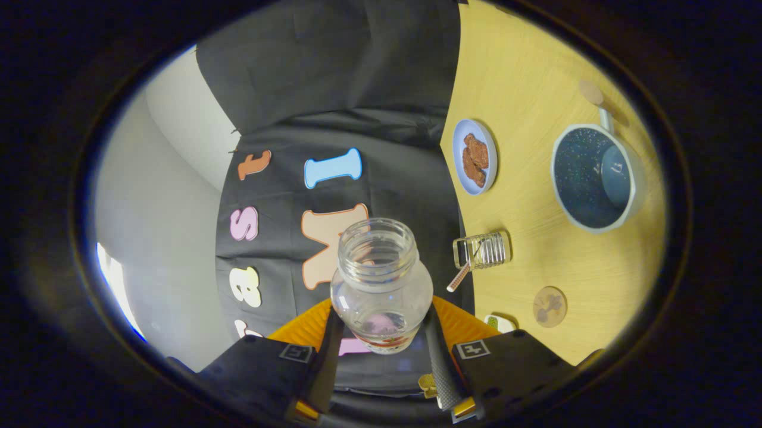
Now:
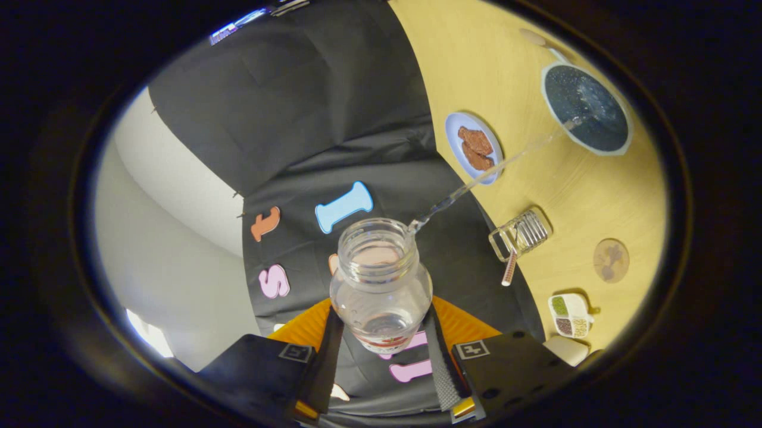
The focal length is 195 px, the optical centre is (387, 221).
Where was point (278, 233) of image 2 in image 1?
[263, 176]
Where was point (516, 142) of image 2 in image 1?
[513, 169]
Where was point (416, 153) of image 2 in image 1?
[419, 139]
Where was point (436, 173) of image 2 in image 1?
[429, 165]
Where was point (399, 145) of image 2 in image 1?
[406, 127]
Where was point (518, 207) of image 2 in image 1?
[490, 225]
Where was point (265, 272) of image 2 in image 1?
[239, 212]
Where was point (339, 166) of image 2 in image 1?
[342, 129]
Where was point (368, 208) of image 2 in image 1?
[355, 176]
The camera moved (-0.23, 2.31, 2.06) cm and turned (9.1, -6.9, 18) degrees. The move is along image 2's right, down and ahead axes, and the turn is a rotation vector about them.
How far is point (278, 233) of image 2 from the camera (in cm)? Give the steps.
In image 1: (263, 176)
Lens distortion: too large to triangulate
Estimated depth ≈ 94.0 cm
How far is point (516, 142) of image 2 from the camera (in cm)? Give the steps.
In image 1: (513, 169)
Lens distortion: too large to triangulate
Estimated depth ≈ 25.1 cm
